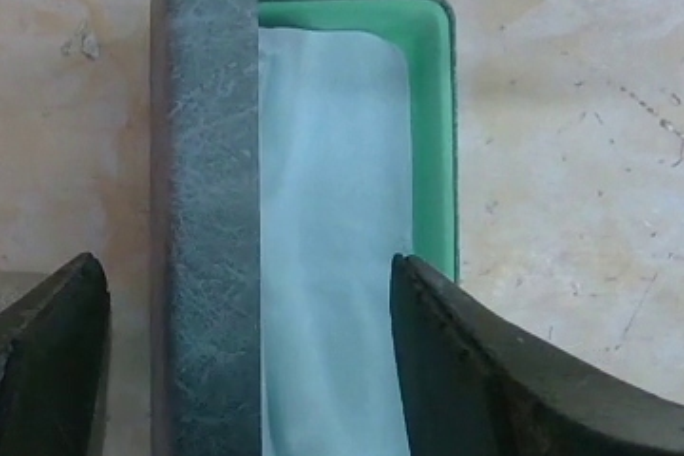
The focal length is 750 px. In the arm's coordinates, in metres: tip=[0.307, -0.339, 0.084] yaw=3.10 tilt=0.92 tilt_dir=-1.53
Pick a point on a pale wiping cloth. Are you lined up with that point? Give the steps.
Pale wiping cloth: pixel (335, 86)
Going straight down, the gripper lands at: (250, 277)
Gap right in the picture ≈ 0.017 m
Gap up in the picture ≈ 0.050 m
Picture right, in the arm's axes = (cos(yaw), sin(yaw)) = (cos(3.10), sin(3.10)) = (-0.999, 0.042)
Picture up, in the arm's axes = (-sin(yaw), cos(yaw)) = (-0.042, -0.999)
Move = gap right × picture right + gap up × picture up = 0.017 × (-0.999, 0.042) + 0.050 × (-0.042, -0.999) = (-0.019, -0.049) m
Target = tip + move = (0.307, -0.339) + (-0.019, -0.049) = (0.288, -0.388) m
Length of the move = √((-0.019)² + (-0.049)²) = 0.053 m
Lined up (within 0.02 m)? 0.053 ≥ 0.02, so no
